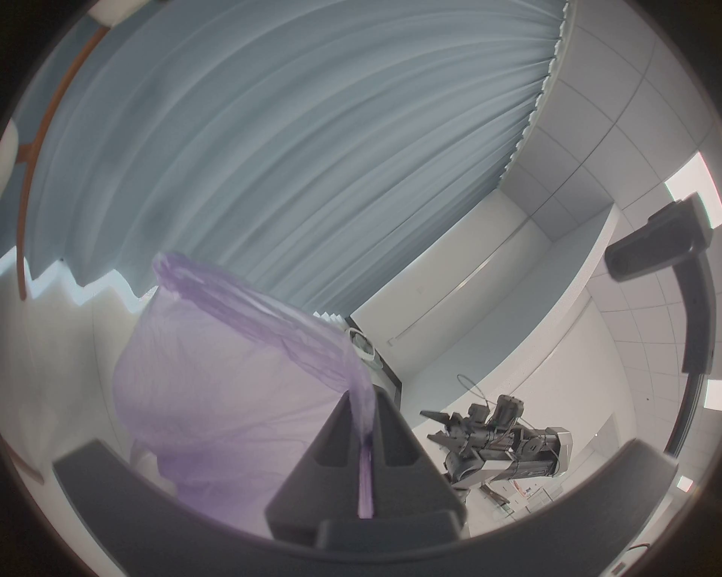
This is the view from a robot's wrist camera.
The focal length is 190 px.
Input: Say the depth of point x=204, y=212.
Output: about 49.1 cm
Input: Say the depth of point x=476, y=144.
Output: about 93.8 cm
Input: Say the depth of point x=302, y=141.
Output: about 51.5 cm
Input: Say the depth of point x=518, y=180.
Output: about 159.1 cm
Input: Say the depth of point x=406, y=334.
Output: about 214.3 cm
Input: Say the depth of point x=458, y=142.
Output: about 84.4 cm
